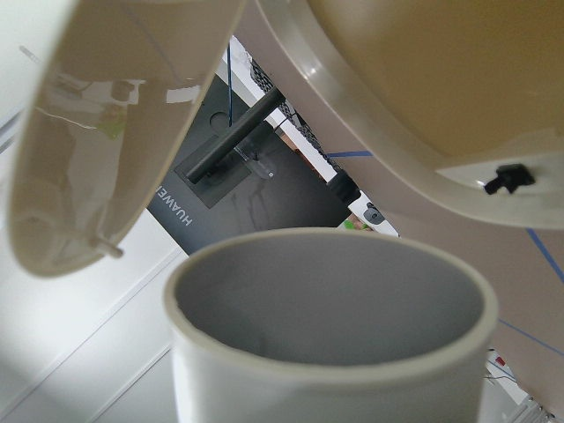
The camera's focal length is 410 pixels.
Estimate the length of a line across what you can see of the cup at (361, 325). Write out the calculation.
Actual size ≈ 8.2 cm
Endpoints: (173, 325), (495, 325)
Size in the image = 495 - 173 = 322 px
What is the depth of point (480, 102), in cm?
15.3
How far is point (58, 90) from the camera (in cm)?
9.6
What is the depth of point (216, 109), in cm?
91.2
